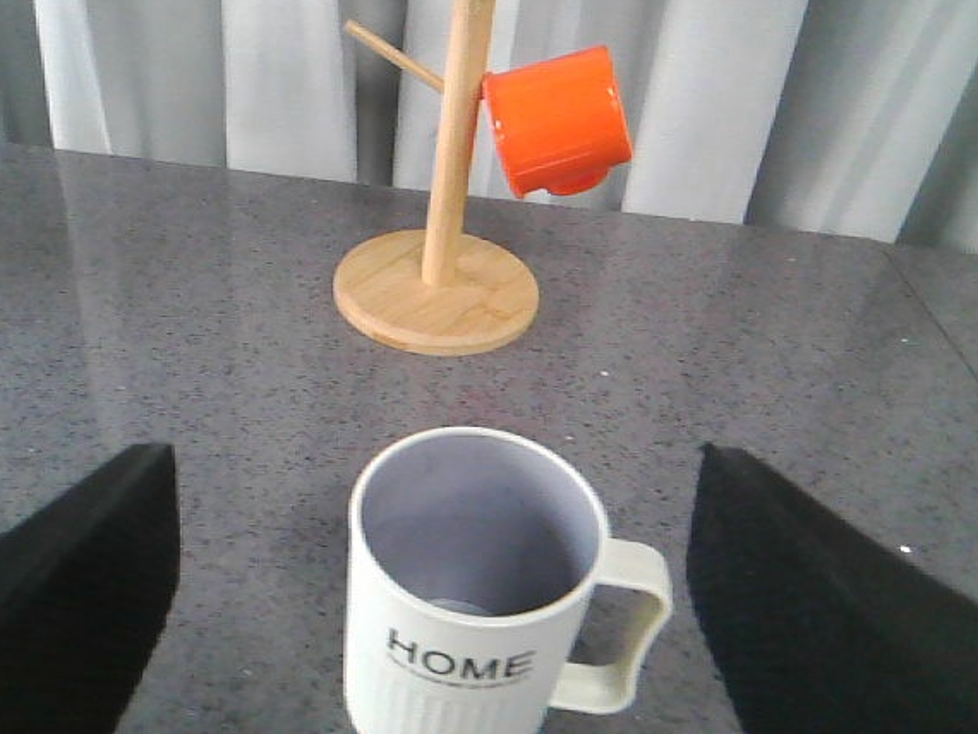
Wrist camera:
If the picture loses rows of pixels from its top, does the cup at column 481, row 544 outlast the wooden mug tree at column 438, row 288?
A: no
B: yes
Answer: B
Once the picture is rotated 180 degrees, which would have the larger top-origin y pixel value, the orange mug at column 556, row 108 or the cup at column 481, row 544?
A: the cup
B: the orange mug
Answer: B
